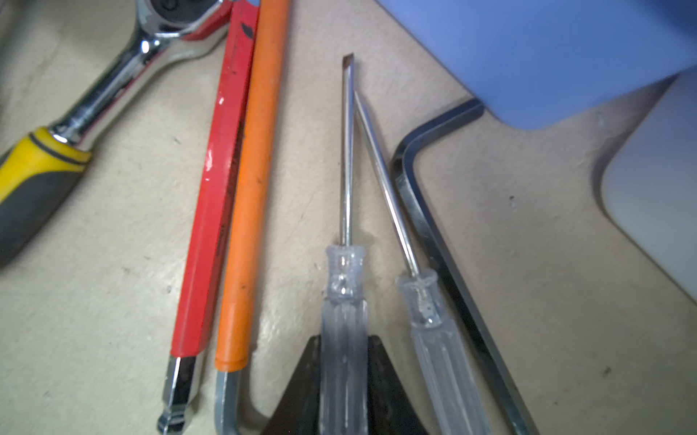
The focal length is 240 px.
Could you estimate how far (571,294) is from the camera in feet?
0.337

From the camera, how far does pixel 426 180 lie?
10.3 cm

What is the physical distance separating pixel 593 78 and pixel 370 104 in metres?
0.069

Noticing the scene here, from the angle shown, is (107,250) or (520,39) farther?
(107,250)

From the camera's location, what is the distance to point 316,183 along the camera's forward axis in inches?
4.00

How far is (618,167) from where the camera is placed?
9.4 centimetres

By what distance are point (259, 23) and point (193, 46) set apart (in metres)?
0.027

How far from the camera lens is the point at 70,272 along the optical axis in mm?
97

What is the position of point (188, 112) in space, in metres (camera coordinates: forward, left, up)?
(0.102, 0.064, 0.039)

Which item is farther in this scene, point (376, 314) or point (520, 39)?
point (376, 314)

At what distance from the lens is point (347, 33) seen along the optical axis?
0.105 meters

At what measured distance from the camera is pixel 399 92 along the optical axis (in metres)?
0.105

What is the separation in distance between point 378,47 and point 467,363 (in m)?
0.125

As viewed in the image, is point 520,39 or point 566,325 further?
point 566,325

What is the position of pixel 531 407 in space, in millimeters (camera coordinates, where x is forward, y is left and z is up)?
(100, -76, -74)

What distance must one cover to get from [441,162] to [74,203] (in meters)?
0.150

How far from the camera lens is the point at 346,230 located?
3.79 inches

